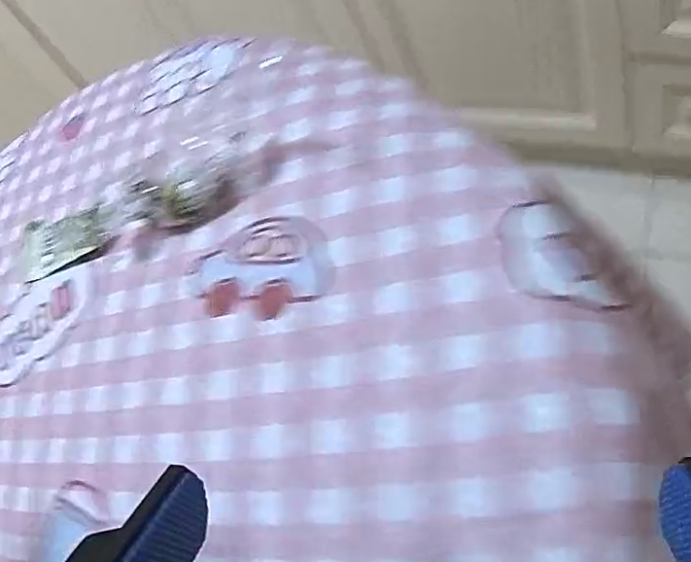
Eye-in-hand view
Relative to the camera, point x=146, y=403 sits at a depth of 24.1 cm.
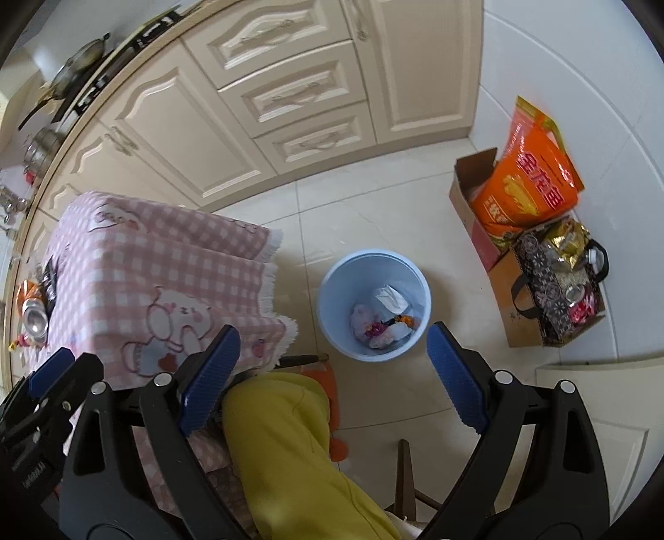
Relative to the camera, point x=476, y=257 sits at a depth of 74.6 cm.
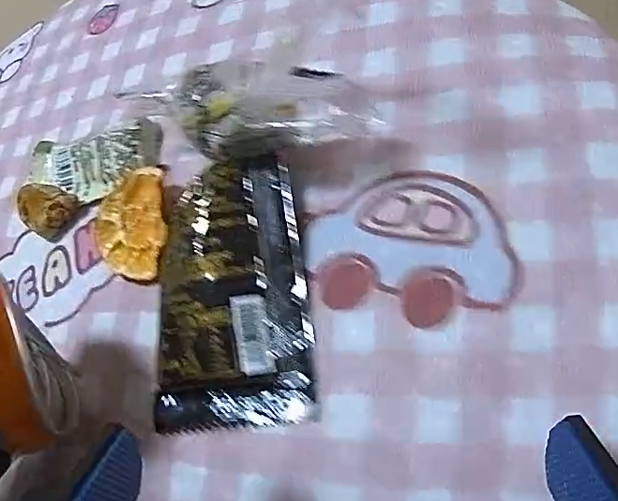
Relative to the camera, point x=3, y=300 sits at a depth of 13.8 cm.
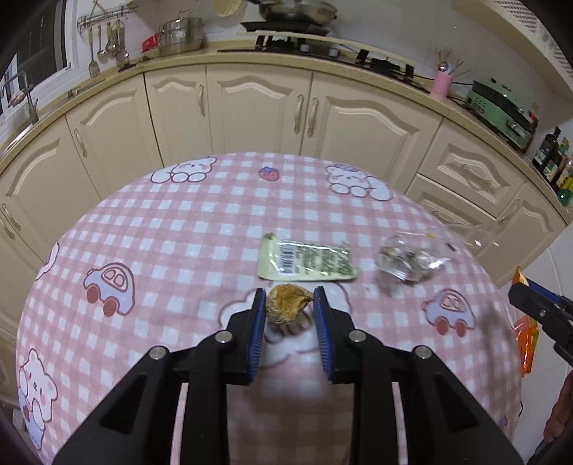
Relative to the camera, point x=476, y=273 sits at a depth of 17.6 cm.
